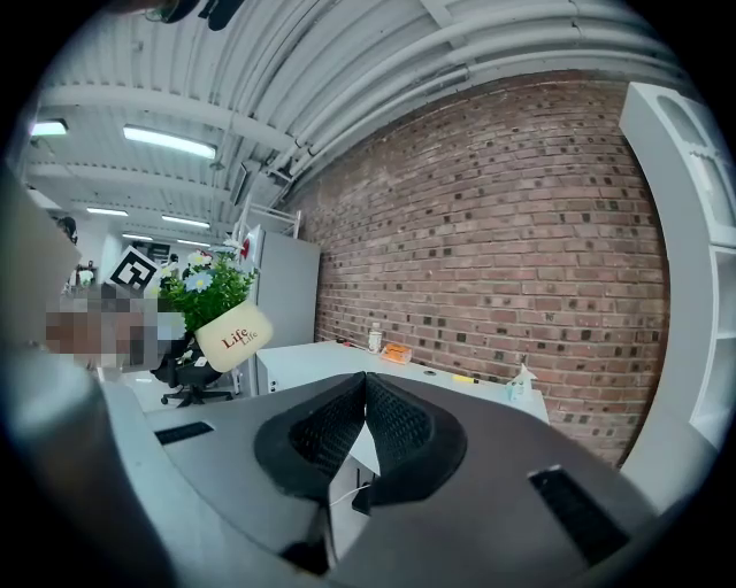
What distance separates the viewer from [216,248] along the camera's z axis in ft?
0.697

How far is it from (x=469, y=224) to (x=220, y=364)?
978 mm

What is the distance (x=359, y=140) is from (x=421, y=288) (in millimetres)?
1496

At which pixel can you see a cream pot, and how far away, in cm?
(234,337), 21.5 cm

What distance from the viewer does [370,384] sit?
3.91 inches

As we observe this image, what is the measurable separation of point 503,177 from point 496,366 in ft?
2.848

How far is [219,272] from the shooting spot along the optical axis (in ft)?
0.685

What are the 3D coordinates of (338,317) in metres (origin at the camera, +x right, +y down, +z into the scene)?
(-0.234, 0.199, 1.320)

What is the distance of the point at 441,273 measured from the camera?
2.703ft

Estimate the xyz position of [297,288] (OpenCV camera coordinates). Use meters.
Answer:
(-0.553, -0.022, 1.286)

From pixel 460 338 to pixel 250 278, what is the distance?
2.696 feet

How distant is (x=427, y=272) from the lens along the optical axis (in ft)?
2.861

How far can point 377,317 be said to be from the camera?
1.072 m

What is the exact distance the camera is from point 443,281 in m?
0.815

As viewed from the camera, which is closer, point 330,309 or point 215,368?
point 215,368

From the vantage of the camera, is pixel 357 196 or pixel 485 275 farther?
pixel 357 196

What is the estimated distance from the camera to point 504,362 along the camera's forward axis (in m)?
0.598

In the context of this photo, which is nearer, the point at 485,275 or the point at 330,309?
the point at 485,275
